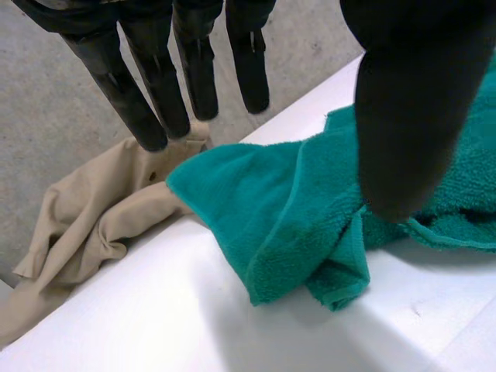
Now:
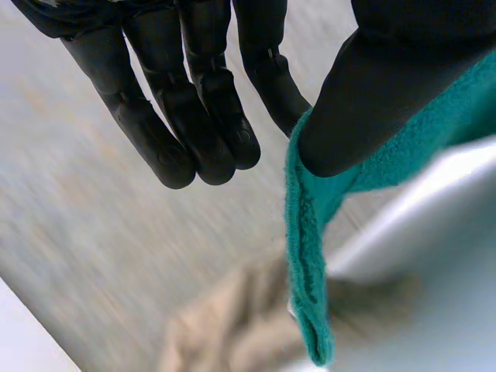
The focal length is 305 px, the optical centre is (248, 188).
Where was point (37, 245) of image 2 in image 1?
out of view
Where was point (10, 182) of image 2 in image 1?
out of view
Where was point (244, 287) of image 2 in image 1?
[121, 159]
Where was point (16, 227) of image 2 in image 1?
out of view
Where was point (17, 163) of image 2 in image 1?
out of view
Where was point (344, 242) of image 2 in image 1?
[238, 135]
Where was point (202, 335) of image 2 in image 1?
[74, 201]
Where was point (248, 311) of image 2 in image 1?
[127, 183]
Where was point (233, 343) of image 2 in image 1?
[105, 208]
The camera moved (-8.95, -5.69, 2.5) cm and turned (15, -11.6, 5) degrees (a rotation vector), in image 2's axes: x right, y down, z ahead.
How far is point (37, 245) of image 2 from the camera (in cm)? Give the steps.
Match in image 1: out of view, so can't triangulate
Depth by eye ≈ 52.5 cm
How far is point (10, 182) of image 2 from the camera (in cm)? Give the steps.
Match in image 1: out of view, so can't triangulate
Depth by eye ≈ 52.0 cm
